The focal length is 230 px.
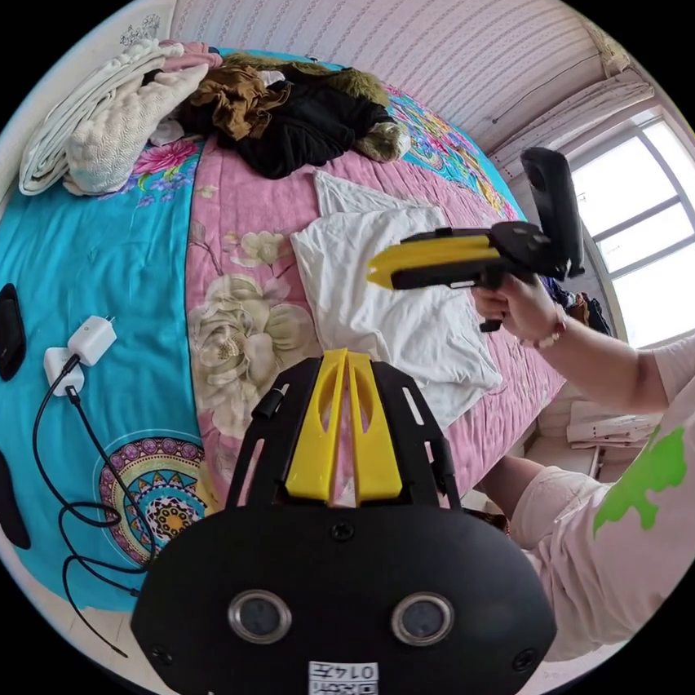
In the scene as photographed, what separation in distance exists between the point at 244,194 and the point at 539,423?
326.4 cm

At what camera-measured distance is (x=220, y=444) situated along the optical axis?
0.795ft

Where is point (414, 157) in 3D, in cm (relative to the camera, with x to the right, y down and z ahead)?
(26.5, -76.2, 70.5)

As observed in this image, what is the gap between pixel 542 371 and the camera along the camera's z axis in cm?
76.3

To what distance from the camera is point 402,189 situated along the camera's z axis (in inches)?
22.71

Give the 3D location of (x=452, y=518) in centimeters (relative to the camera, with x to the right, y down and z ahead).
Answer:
(2.7, 4.5, 4.6)

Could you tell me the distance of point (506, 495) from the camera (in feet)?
1.876

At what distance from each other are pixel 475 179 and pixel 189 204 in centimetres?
145.1

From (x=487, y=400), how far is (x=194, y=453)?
24.36 inches

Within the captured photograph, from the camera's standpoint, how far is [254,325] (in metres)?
0.315

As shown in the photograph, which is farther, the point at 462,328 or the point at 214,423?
the point at 462,328

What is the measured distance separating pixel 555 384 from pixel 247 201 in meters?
1.410

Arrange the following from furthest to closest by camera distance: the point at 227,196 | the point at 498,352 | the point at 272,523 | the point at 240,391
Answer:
the point at 498,352, the point at 227,196, the point at 240,391, the point at 272,523

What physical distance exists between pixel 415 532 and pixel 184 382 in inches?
12.14

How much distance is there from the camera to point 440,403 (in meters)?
0.418

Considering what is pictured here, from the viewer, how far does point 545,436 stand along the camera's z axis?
197.1cm

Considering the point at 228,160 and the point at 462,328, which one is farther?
the point at 462,328

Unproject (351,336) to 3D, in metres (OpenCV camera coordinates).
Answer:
(0.007, -0.017, 0.344)

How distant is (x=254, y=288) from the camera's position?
0.328 meters

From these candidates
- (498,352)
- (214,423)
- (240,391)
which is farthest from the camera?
(498,352)

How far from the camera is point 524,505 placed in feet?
1.527

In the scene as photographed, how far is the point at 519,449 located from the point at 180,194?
9.836 feet

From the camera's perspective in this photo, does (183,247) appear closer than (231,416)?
No
